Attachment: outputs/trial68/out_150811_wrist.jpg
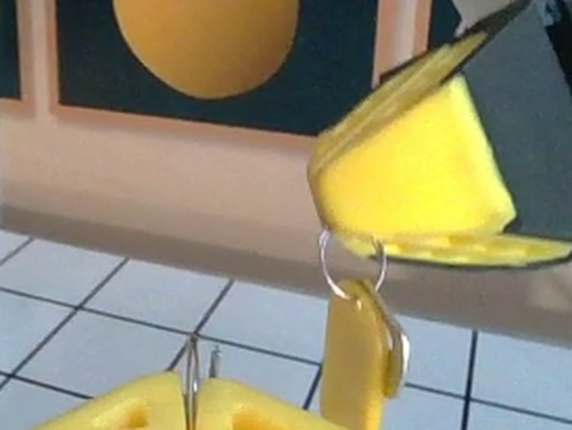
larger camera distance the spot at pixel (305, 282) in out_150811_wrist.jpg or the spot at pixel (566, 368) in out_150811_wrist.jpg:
spot at pixel (305, 282) in out_150811_wrist.jpg
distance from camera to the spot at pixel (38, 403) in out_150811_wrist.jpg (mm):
555
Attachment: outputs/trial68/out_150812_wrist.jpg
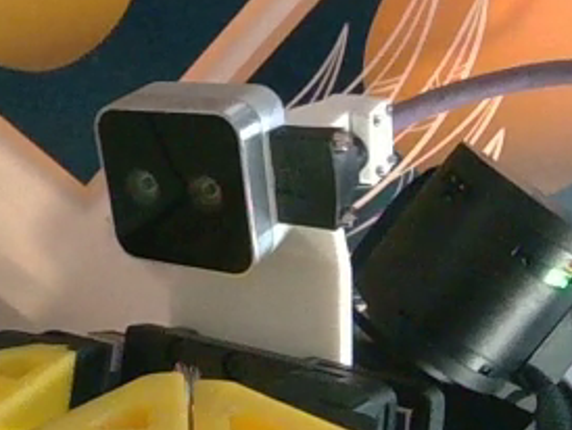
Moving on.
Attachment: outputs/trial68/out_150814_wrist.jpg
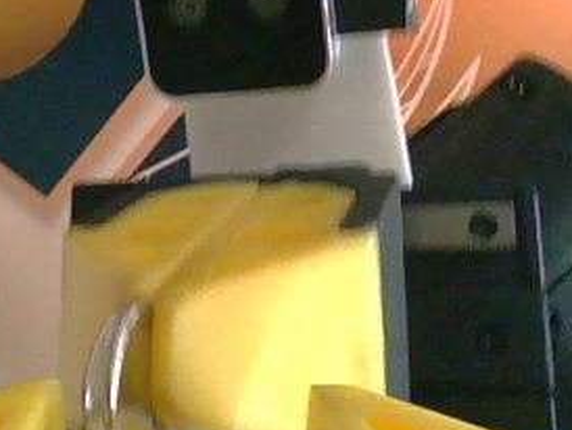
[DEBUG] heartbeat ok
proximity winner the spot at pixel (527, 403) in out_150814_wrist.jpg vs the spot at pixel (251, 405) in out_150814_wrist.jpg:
spot at pixel (251, 405) in out_150814_wrist.jpg
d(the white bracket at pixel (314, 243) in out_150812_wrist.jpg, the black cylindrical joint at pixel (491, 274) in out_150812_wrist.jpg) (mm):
77
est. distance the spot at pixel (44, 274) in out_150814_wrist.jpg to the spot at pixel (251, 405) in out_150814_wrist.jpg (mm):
601
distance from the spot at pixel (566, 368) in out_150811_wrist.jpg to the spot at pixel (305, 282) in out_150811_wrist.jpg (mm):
249
